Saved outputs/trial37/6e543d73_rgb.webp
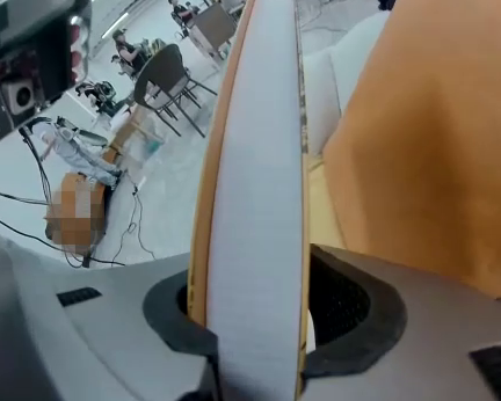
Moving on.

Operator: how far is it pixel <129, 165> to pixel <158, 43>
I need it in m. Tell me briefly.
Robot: 1.7 m or so.
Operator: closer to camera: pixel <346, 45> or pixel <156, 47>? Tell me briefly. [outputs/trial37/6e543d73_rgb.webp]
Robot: Looks like pixel <346, 45>.
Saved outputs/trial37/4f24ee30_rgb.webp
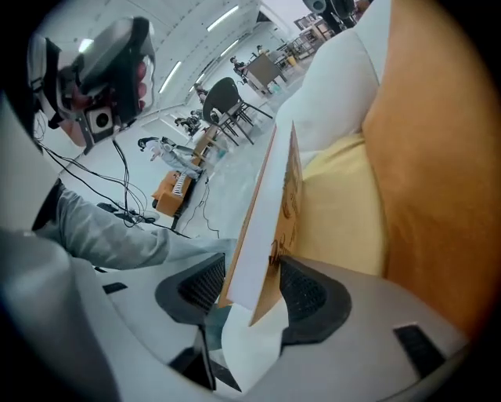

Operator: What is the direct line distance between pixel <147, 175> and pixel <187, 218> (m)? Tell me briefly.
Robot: The distance is about 2.0 m.
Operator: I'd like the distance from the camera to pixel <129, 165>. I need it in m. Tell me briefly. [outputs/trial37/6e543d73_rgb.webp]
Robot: 2.3 m.
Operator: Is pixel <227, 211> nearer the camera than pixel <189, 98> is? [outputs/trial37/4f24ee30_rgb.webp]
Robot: Yes.
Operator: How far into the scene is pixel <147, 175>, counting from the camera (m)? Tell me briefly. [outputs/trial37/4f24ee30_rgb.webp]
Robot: I'd say 2.5 m.
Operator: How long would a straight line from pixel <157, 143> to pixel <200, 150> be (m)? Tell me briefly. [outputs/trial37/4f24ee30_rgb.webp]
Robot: It comes to 1.2 m.
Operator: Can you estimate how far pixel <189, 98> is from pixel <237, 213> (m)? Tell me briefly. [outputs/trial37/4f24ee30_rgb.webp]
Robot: It comes to 7.7 m.
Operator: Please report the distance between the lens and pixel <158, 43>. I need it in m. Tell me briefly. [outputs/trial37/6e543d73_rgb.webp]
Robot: It's 1.3 m away.
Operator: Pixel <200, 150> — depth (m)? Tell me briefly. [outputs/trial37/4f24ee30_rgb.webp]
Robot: I'd say 1.7 m.
